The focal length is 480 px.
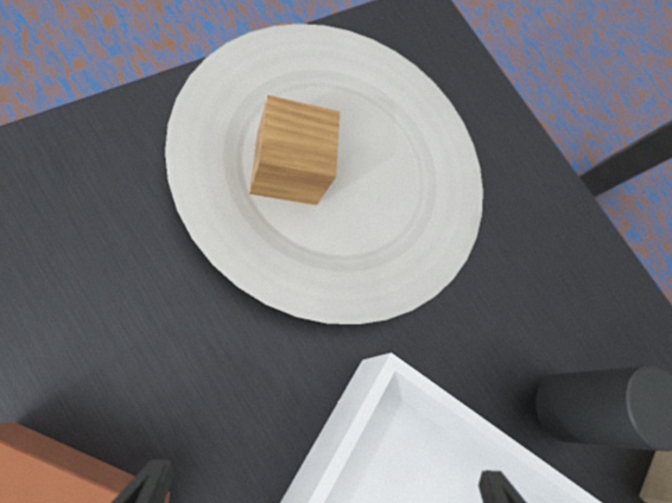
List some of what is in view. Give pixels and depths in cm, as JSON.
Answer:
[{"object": "block", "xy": [295, 151], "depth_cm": 28.1}, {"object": "box", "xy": [31, 483], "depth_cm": 19.2}, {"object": "plate", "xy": [376, 196], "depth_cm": 34.2}, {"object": "cylinder", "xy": [615, 408], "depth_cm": 27.2}]

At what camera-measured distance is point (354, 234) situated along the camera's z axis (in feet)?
1.077

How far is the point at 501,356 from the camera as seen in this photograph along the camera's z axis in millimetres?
338

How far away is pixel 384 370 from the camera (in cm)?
26.2

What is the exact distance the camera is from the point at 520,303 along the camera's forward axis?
35.6 cm

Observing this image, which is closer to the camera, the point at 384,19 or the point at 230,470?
the point at 230,470

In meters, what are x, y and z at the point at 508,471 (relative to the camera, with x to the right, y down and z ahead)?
(0.109, 0.139, 0.305)

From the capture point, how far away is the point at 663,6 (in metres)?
2.039

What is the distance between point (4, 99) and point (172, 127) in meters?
1.098

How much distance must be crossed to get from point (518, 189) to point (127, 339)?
0.306 metres

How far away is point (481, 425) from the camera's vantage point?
26.9 centimetres

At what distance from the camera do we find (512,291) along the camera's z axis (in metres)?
0.357

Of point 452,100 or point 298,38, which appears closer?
point 298,38

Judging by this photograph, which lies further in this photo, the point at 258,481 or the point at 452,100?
the point at 452,100

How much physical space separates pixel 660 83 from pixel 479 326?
2.058 meters

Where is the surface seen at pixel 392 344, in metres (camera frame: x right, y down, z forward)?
(0.037, 0.061, 0.317)

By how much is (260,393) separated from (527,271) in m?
0.219

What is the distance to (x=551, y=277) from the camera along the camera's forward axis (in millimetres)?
372
